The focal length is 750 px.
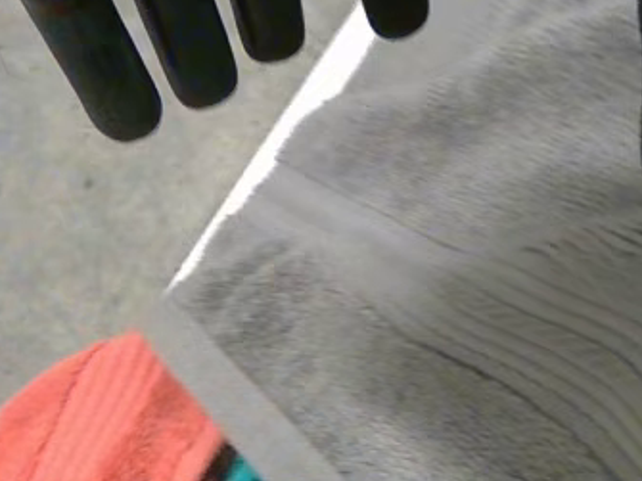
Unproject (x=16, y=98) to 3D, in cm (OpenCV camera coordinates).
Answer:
(-23.3, -11.0, 58.6)

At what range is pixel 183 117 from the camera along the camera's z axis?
63.1cm

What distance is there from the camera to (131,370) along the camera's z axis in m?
0.290

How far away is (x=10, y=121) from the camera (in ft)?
1.925

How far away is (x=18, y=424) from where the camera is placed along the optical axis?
296 millimetres

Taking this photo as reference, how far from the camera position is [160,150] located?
0.627 meters

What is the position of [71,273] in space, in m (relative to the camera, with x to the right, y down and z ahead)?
(-0.198, 0.025, 0.614)

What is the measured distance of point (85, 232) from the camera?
0.614 metres

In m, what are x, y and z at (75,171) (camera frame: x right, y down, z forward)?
(-0.193, -0.055, 0.606)

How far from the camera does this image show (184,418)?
0.273 m

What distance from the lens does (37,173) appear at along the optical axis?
0.598 m

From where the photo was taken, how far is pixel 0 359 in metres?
0.604
